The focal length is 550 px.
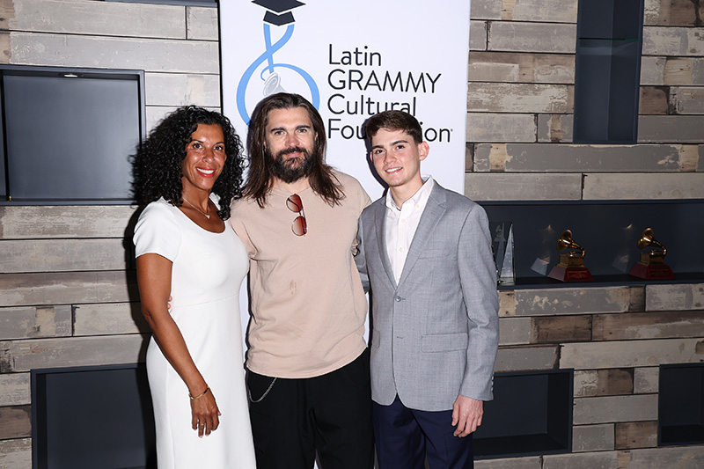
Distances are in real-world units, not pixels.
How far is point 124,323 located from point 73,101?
1099mm

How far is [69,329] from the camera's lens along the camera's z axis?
241 centimetres

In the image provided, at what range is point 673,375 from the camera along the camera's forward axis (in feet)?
10.4

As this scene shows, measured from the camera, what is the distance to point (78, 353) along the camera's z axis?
2.43 meters

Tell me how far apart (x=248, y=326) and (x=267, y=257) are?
53 cm

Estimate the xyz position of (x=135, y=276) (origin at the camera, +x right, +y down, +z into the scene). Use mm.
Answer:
(-969, 189, 2445)

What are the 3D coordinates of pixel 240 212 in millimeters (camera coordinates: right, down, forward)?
(-411, -81, 2014)

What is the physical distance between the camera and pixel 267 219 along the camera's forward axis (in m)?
1.99

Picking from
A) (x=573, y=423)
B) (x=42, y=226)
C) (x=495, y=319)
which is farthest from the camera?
(x=573, y=423)

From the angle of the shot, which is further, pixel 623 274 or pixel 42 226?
pixel 623 274

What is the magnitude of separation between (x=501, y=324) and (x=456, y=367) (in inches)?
37.1

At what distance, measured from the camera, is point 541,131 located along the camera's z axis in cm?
271

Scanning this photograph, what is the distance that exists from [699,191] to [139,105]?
280 centimetres

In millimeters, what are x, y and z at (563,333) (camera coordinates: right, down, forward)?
(1071, 499, 2758)

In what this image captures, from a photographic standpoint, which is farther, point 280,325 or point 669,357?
point 669,357

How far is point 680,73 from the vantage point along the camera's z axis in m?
2.76

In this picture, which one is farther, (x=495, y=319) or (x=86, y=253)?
(x=86, y=253)

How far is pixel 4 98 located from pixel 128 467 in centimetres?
189

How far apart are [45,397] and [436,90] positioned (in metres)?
2.31

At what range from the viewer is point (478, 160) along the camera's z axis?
2684mm

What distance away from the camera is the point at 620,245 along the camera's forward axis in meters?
3.06

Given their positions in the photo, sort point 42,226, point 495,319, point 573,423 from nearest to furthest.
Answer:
point 495,319, point 42,226, point 573,423

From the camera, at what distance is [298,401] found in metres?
1.95
